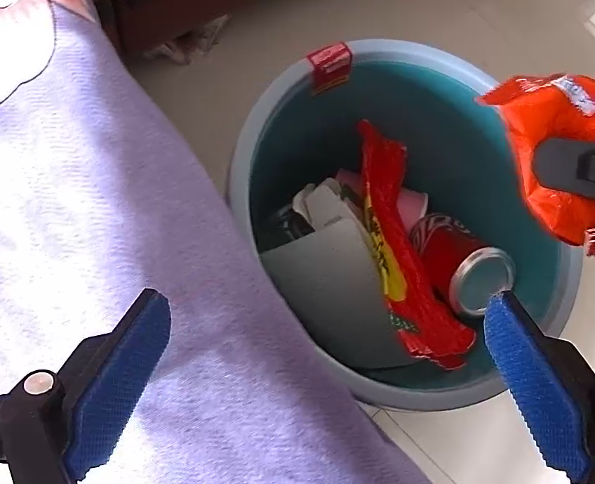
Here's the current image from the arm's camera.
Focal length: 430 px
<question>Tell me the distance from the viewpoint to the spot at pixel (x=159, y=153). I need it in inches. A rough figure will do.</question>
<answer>~6 in</answer>
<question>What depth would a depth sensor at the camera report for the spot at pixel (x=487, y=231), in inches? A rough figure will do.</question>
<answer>~13 in</answer>
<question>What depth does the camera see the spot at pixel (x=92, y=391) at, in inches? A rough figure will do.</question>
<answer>~3 in</answer>
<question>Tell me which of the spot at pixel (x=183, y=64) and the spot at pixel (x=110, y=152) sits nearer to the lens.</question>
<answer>the spot at pixel (x=110, y=152)</answer>
